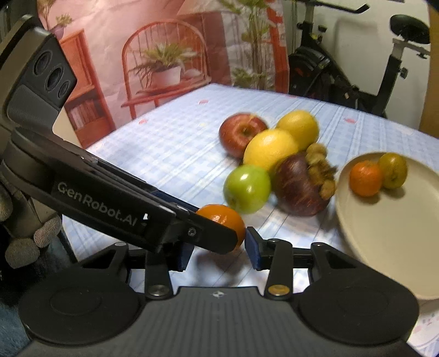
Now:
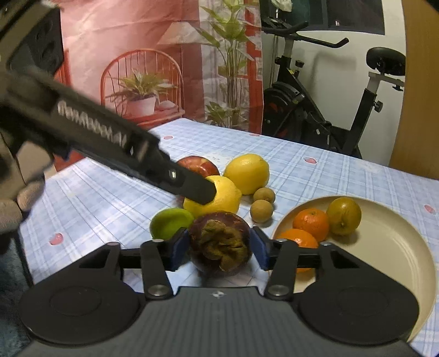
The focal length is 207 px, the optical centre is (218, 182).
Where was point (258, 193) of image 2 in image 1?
[312, 148]
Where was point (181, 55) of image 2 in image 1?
[202, 24]
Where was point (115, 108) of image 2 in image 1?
[139, 80]
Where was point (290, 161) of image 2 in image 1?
[332, 121]
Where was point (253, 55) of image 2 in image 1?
[274, 21]
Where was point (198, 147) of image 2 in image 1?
[237, 109]
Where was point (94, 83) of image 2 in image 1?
[116, 57]
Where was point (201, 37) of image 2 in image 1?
[220, 5]
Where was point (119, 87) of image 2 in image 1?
[142, 59]
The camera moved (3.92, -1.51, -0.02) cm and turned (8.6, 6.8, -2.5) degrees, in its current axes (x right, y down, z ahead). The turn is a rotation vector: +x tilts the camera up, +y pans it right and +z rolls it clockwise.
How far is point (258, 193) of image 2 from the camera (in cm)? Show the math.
Match in image 1: (312, 148)
Lens distortion: too large to triangulate
Depth by eye ≈ 25.3 cm
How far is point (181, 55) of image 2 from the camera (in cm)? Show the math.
Match in image 1: (202, 24)
Lens distortion: too large to triangulate
Depth by eye ≈ 84.6 cm
